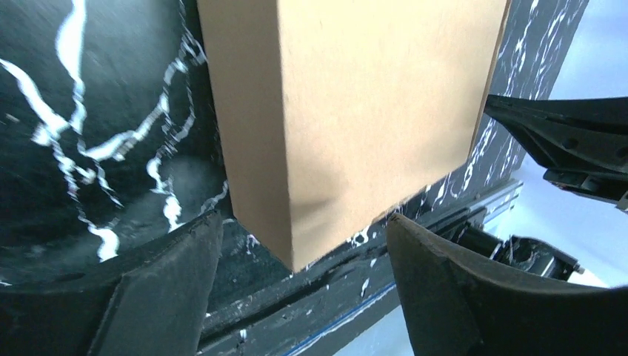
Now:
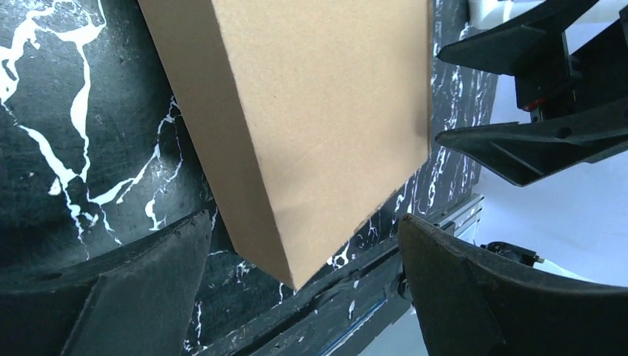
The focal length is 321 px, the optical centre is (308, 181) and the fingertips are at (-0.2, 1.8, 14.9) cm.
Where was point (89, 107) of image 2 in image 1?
[84, 44]
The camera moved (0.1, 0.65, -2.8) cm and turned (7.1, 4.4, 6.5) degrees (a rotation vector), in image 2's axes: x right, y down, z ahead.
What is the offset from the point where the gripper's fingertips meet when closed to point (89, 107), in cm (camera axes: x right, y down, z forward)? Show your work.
In image 1: (84, 44)
Lens distortion: small
Corrected for the turn = (84, 44) rotated by (-7.1, -4.4, -6.5) degrees = (43, 110)
Parallax in x = 43 - 89 = -46 px
Pixels from centre = 43 - 308 = -265 px
Depth = (focal length · move right - pixels from centre · move ahead) / parallax = (321 · 0.1 - (-265) · (-2.8)) / (-46) = (32.1 - 742) / (-46) = -709.9 / (-46) = 15.4 cm
Right of the camera = (x - centre x) · depth / focal length = (89 - 308) · 15.4 / 321 = -10.5 cm
Down from the camera = (y - centre y) · depth / focal length = (107 - 181) · 15.4 / 321 = -3.6 cm
Offset = (right, down, depth) - fingertips = (-10.5, -3.6, 15.4) - (-0.2, 1.8, 14.9) = (-10.3, -5.4, 0.5) cm
Between the fingers? no
